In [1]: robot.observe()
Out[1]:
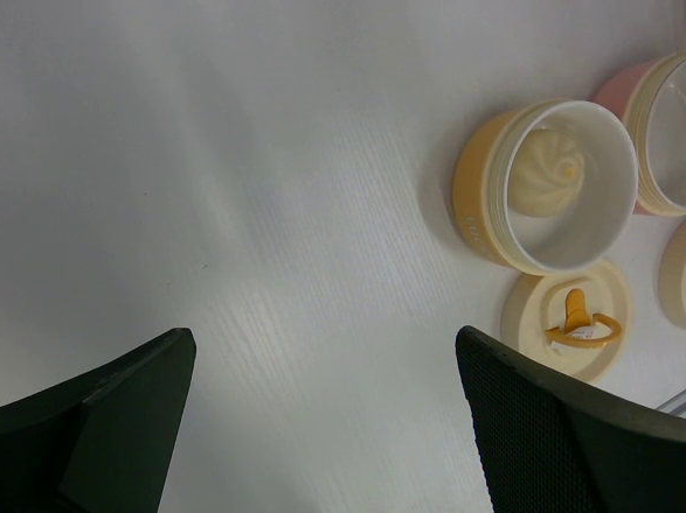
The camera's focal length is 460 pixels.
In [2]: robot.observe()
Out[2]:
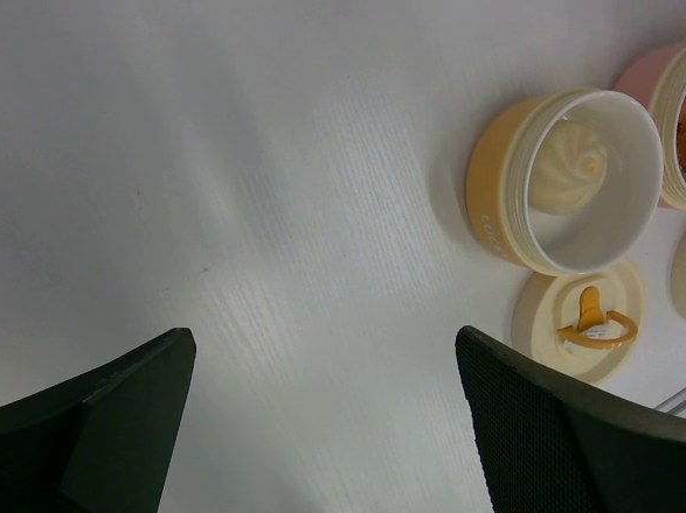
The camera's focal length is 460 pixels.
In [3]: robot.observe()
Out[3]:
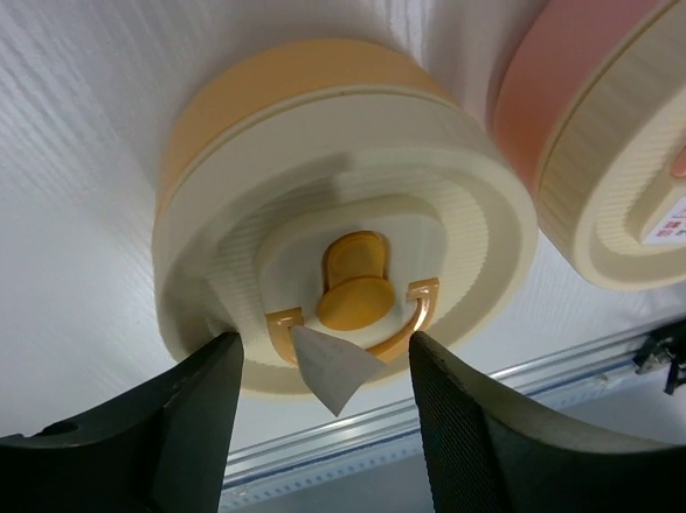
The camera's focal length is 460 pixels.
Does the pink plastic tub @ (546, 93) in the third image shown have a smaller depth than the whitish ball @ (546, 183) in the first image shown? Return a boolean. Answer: true
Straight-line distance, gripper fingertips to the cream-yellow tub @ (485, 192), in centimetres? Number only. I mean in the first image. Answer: 18.9
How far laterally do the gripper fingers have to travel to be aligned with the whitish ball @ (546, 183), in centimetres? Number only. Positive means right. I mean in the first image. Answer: 14.5
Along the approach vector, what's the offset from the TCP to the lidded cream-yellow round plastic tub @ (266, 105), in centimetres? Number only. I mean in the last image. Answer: 2.1
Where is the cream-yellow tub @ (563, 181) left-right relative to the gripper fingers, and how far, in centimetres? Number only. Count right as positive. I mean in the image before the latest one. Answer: 14.8
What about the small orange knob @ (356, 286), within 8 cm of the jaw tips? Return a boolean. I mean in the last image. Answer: true
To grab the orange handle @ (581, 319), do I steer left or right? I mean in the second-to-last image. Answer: right
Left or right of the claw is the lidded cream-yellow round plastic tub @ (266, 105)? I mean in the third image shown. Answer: left
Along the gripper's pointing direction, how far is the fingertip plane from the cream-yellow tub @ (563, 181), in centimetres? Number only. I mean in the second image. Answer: 14.5
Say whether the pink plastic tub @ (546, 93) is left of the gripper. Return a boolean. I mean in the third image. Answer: false
